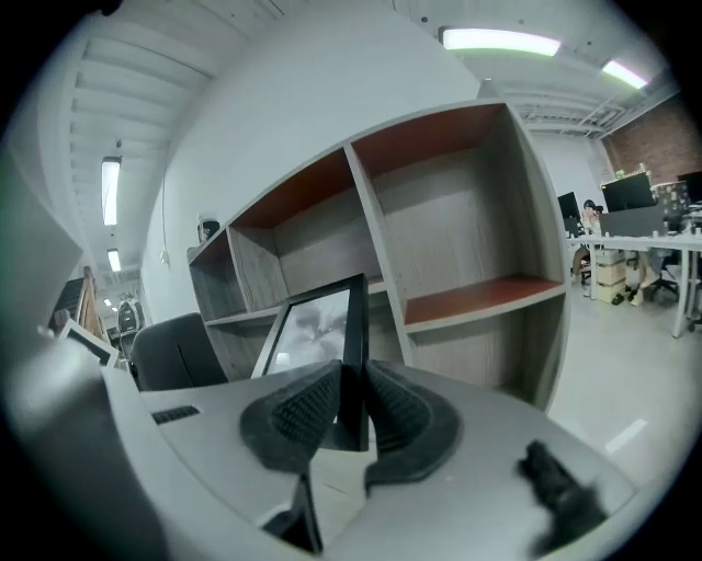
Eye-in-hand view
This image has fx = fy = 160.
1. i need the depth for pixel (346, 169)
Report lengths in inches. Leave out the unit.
10.1
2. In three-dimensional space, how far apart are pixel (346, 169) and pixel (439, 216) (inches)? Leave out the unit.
7.6
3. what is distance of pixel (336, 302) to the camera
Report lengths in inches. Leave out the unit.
6.1
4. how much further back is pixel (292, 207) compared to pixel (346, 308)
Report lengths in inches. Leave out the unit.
7.8
